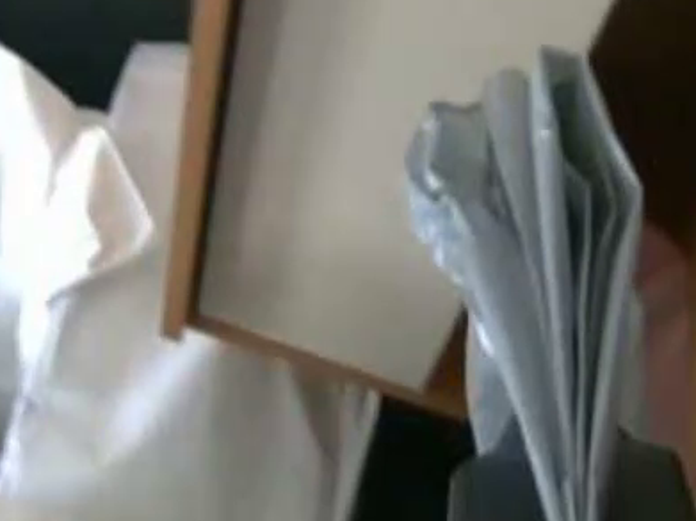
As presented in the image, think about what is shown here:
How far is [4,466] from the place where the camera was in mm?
587

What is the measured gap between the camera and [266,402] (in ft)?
1.999

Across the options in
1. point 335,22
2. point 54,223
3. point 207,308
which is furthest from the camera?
point 54,223

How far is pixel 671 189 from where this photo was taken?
700 mm

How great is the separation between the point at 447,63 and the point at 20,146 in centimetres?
43.9

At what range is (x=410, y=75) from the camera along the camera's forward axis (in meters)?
0.398

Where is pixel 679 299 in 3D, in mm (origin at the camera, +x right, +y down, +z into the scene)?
(260, 22, 652)

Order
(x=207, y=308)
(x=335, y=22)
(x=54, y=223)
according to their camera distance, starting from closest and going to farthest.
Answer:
(x=335, y=22), (x=207, y=308), (x=54, y=223)

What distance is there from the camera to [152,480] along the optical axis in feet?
1.867

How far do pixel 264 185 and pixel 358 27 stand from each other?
0.322 ft

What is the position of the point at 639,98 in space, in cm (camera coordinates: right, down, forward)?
(25.8, -10.8, 74.6)

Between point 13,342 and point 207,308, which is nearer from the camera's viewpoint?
point 207,308

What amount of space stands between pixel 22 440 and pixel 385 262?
0.881 ft

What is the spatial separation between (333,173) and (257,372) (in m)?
0.202

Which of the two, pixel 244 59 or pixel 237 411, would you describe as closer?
pixel 244 59

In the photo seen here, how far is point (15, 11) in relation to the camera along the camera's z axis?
77.4 centimetres

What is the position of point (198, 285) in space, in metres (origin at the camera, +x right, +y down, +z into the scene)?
(-0.083, 0.011, 0.515)

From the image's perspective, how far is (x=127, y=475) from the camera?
571 millimetres

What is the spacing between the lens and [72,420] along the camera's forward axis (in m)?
0.599

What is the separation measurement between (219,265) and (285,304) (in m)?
0.042

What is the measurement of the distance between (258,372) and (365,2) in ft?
0.940

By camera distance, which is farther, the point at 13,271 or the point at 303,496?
the point at 13,271

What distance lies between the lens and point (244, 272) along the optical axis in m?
0.509
